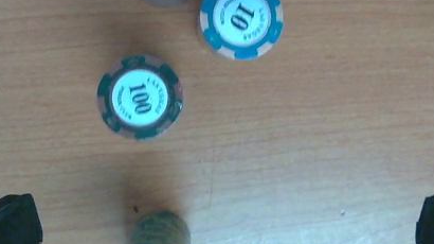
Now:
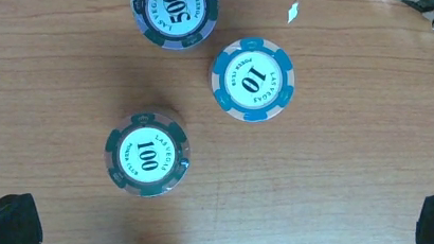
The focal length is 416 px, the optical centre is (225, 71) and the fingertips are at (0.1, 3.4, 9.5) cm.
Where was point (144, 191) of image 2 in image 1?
[139, 134]
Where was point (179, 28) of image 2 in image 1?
out of view
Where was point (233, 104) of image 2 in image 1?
[223, 42]
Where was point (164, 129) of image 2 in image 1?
[156, 72]
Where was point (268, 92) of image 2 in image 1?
[257, 29]
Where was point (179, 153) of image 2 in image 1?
[172, 95]
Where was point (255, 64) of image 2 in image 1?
[243, 1]
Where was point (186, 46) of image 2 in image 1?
out of view
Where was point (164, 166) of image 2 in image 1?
[158, 108]
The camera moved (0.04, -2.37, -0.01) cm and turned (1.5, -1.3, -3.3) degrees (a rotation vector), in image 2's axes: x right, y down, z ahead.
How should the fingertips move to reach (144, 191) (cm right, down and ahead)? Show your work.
Same point in image 1: (139, 134)
Lens distortion: small
Corrected for the turn = (139, 134) rotated by (-1.5, 1.3, 3.3) degrees = (145, 140)
Disparity in y = 140 − 191 = -51 px
Pixels from centre = 140 − 71 = 69 px
Depth = (focal length × move down − pixels from centre × move ahead) ÷ disparity = (416 × (-2.37) − 69 × (-0.01)) ÷ (-51) = (-985.92 − (-0.69)) ÷ (-51) = -985.23 ÷ (-51) = 19.3 cm
Right of the camera = (x − centre x) × depth ÷ focal length = (144 − 225) × 19.3 ÷ 416 = -3.8 cm
Down from the camera = (y − centre y) × depth ÷ focal length = (191 − 71) × 19.3 ÷ 416 = 5.6 cm
Offset = (right, down, depth) − fingertips = (-3.8, 5.6, 19.3) − (0.1, 3.4, 9.5) = (-3.9, 2.2, 9.8) cm
Between the fingers? no
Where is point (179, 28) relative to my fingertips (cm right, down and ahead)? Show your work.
Same point in image 1: out of view, so can't triangulate
Depth by eye ≈ 19.2 cm
Right of the camera = (x − centre x) × depth ÷ focal length = (179 − 225) × 19.2 ÷ 416 = -2.1 cm
Down from the camera = (y − centre y) × depth ÷ focal length = (28 − 71) × 19.2 ÷ 416 = -2.0 cm
Offset = (right, down, depth) − fingertips = (-2.1, -2.0, 19.2) − (0.1, 3.4, 9.5) = (-2.2, -5.4, 9.7) cm
Between the fingers? no
